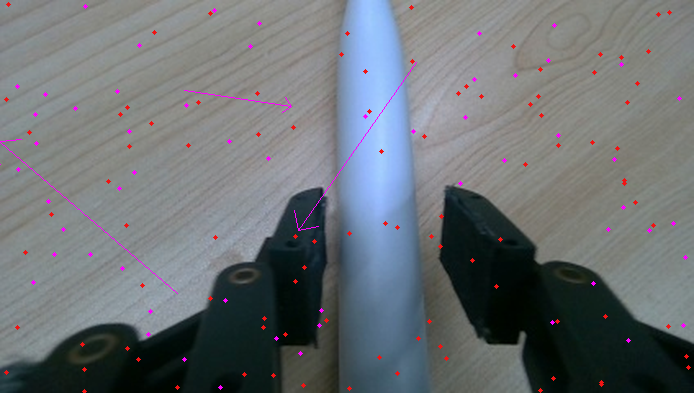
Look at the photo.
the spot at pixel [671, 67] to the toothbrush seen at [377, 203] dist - 15.5 cm.
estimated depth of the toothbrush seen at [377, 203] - 9.1 cm.
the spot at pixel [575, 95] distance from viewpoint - 14.4 cm.
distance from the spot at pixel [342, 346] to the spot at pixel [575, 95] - 13.4 cm.
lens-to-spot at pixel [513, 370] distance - 11.5 cm.
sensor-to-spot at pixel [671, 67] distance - 15.1 cm.
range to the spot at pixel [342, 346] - 9.1 cm.
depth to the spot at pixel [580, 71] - 14.7 cm.
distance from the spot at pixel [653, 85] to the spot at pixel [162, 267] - 20.4 cm.
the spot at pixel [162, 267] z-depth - 11.6 cm.
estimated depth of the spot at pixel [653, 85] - 14.8 cm.
